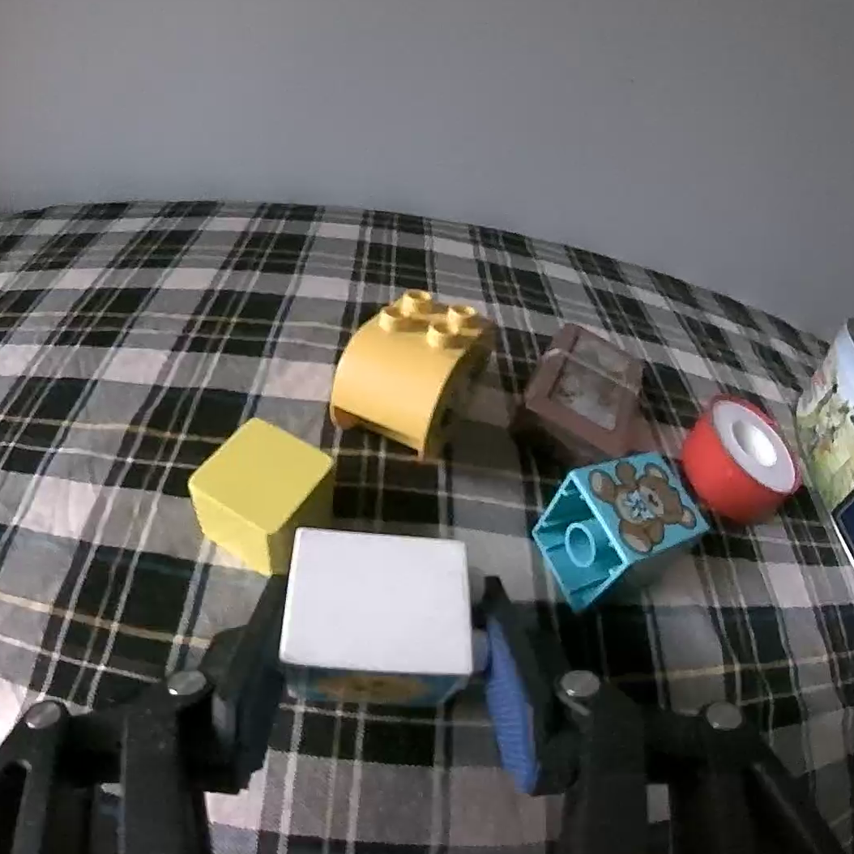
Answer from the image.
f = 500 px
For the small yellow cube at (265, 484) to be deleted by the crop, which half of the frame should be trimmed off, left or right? Left.
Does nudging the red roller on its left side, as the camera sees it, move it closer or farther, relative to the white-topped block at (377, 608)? Farther.
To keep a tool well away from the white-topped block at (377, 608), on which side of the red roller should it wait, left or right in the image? Right.
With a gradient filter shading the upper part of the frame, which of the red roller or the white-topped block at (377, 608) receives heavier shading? The red roller.
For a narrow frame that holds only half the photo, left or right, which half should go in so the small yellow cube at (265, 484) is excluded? Right.
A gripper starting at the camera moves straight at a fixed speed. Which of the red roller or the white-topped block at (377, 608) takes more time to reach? The red roller.
